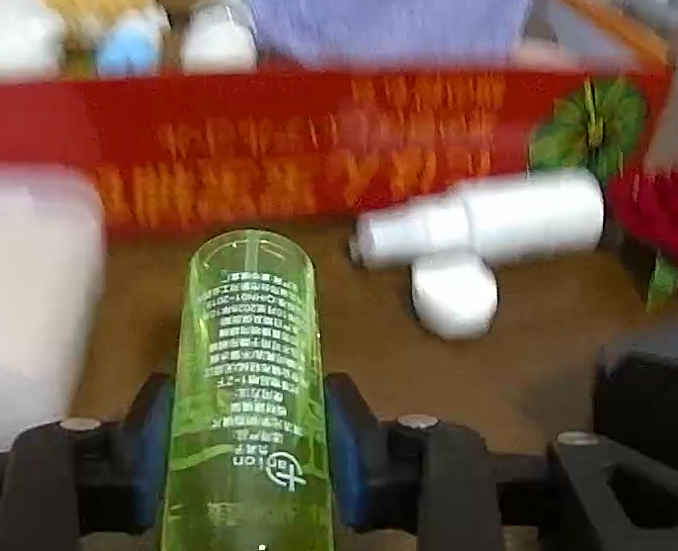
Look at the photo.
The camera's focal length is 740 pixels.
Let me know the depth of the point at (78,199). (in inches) 8.2
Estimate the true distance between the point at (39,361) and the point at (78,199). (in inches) 2.4
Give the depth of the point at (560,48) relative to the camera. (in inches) 13.6
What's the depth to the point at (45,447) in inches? 3.6
